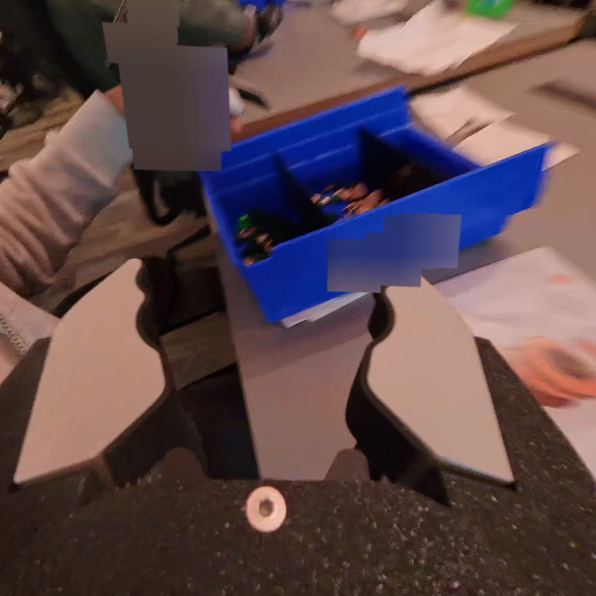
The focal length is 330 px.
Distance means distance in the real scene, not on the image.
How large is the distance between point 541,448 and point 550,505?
11 millimetres

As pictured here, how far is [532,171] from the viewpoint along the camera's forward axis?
297 mm

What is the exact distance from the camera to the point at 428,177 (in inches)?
13.27

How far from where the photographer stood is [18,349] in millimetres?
194

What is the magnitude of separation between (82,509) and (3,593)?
1.1 centimetres

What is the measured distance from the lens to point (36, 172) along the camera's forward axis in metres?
0.364

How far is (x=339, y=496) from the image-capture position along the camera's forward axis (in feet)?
0.175

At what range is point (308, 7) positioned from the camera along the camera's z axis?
1.078 m

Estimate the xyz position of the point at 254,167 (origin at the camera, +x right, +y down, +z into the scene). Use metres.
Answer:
(-0.057, -0.168, 0.406)

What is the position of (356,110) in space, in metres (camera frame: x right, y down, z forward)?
(0.070, -0.238, 0.410)

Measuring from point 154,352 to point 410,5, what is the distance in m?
1.172

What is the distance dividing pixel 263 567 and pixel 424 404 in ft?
0.143

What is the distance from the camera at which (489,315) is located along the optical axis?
31.4 cm

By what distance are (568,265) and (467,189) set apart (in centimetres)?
14.3

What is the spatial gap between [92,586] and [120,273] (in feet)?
0.277

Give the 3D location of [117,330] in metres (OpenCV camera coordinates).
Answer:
(-0.048, 0.008, 0.083)

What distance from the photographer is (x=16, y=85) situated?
325.2cm

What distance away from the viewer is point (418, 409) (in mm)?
72
